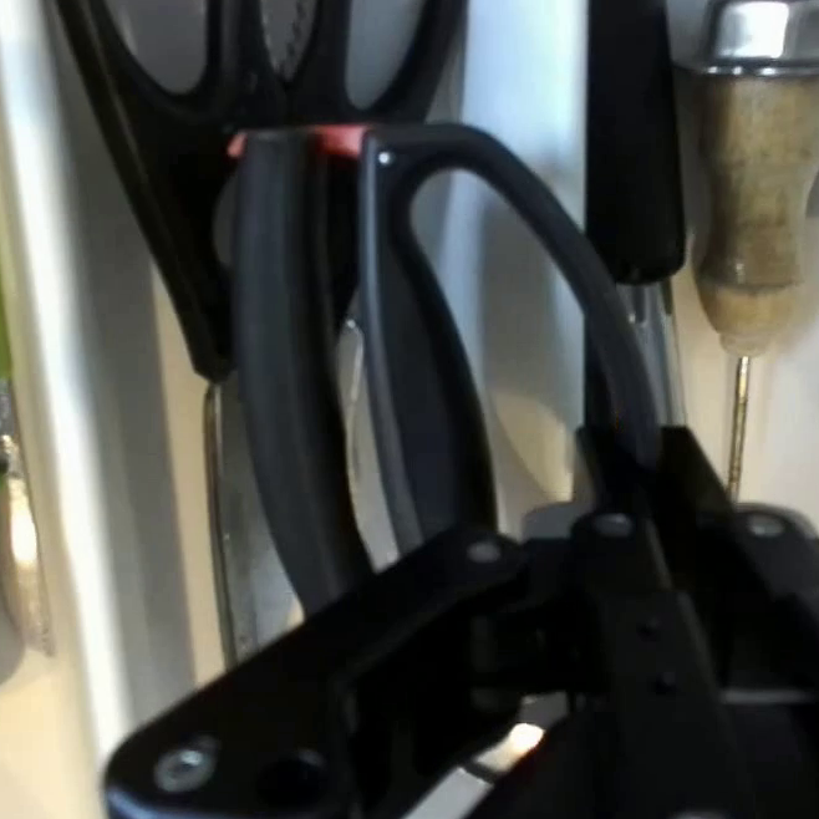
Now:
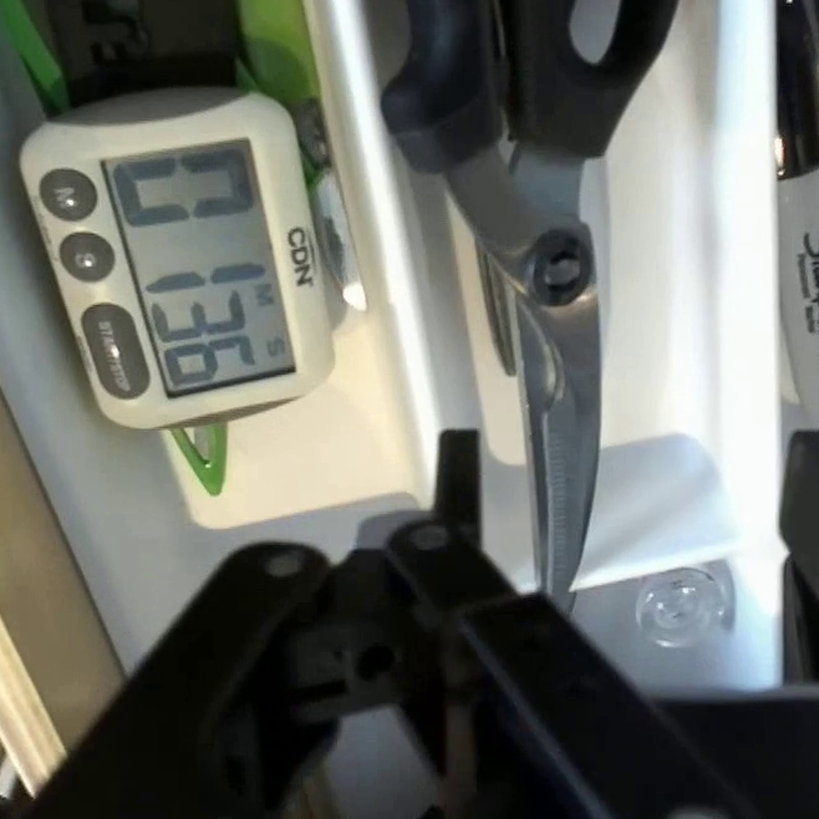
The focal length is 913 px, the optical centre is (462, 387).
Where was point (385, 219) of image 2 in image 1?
[85, 559]
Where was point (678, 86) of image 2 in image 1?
hidden
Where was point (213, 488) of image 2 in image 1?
out of view
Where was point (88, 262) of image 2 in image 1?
out of view
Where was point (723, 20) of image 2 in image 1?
[526, 336]
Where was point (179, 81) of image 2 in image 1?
out of view
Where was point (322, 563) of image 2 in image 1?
on the gripper
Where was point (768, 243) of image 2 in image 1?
hidden
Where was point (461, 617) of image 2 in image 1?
on the gripper
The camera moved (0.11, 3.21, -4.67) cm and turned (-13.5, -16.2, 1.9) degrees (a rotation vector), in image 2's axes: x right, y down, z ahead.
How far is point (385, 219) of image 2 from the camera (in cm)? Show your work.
In image 1: (85, 559)
Lens distortion: small
Without the rotation = (85, 559) rotated by (13.5, 16.2, -1.9) degrees = (369, 343)
Disparity in y = 343 - 219 = 124 px
Pixels from centre = 343 - 387 = -44 px
Depth = (focal length * move down - pixels from centre * move ahead) / disparity = (913 * 3.21 - (-44) * (-4.67)) / 124 = (2930.73 - 205.48) / 124 = 2725.25 / 124 = 22.0 cm
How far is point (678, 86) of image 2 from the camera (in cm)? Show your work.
In image 1: hidden, so can't triangulate
Depth: about 24.0 cm
